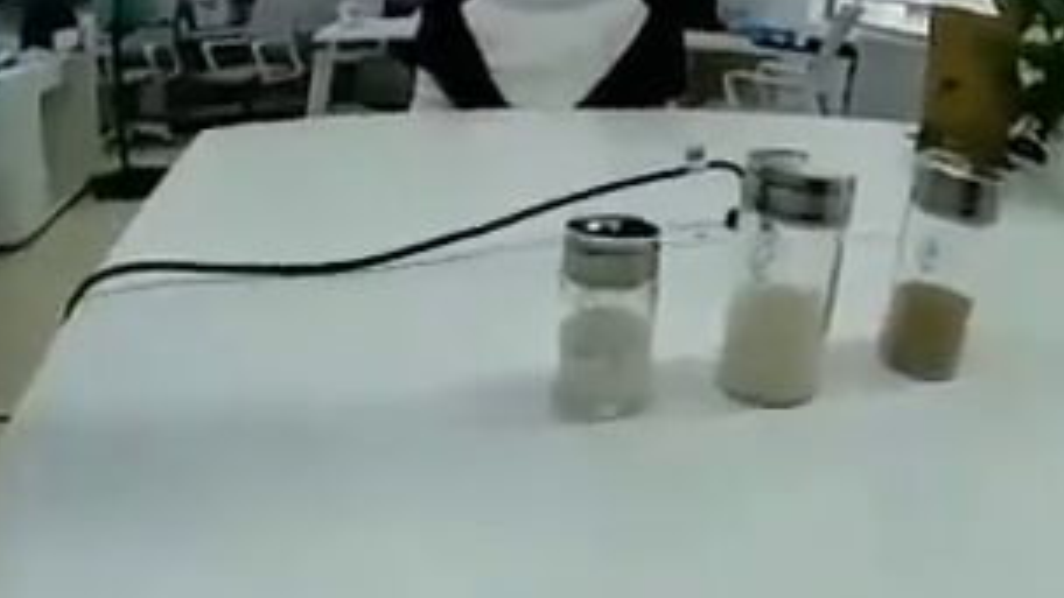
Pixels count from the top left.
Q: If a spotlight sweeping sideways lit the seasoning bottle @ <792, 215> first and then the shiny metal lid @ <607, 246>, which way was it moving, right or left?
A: left
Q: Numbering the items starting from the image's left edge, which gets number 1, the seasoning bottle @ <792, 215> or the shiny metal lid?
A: the shiny metal lid
